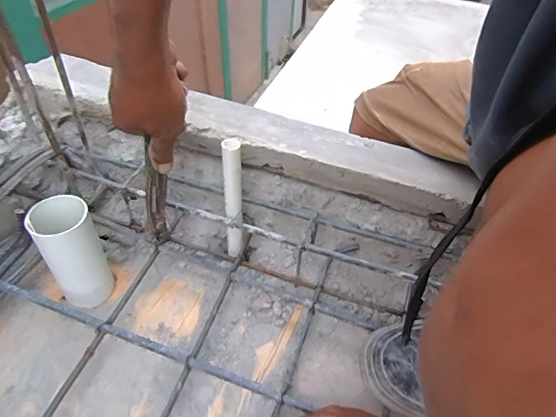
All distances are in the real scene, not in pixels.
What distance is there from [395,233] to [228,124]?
0.266m

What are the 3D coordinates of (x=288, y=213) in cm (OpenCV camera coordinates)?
(1.6, 0.7, 56.8)

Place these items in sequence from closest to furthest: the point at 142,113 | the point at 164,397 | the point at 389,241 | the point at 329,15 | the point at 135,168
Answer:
1. the point at 142,113
2. the point at 164,397
3. the point at 389,241
4. the point at 135,168
5. the point at 329,15

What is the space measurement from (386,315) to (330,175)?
20.5cm

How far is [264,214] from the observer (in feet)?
1.914

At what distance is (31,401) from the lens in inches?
18.13

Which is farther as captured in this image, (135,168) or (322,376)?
(135,168)

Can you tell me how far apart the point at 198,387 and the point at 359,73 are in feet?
5.964

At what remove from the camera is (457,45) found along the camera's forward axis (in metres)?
2.052

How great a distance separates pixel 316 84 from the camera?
191.4 centimetres

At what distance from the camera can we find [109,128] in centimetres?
60.8

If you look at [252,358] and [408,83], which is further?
[408,83]

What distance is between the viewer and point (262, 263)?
1.914ft

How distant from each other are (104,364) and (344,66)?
1796mm

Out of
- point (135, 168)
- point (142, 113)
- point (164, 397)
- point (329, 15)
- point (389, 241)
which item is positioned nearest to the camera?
point (142, 113)

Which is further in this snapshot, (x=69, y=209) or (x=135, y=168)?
(x=135, y=168)

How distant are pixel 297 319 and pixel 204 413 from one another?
0.154 meters

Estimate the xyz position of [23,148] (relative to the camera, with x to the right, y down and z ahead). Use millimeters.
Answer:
(-343, -82, 581)

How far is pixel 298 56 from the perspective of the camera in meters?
1.906

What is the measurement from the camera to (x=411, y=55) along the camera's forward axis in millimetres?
2045

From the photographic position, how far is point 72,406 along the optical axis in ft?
1.510

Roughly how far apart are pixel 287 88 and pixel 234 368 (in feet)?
5.174

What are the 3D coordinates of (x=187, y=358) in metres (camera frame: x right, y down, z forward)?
(-0.099, 0.166, 0.458)
